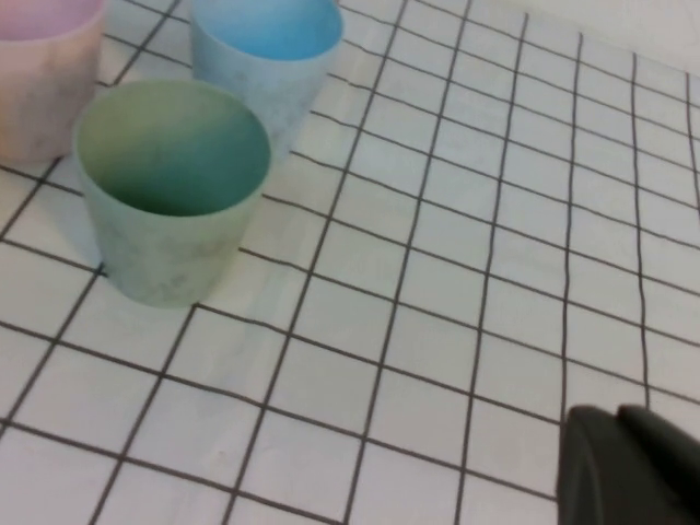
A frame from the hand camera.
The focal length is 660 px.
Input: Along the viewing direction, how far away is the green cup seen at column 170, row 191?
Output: Depth: 32.4 cm.
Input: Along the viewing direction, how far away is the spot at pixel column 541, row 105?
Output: Depth: 48.4 cm.
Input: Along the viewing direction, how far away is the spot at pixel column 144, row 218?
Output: Depth: 24.0 cm.
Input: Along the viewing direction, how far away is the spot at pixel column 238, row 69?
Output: Depth: 30.9 cm.
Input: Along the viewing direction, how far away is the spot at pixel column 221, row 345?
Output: Depth: 31.3 cm.
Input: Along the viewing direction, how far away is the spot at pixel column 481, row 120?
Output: Depth: 45.7 cm.
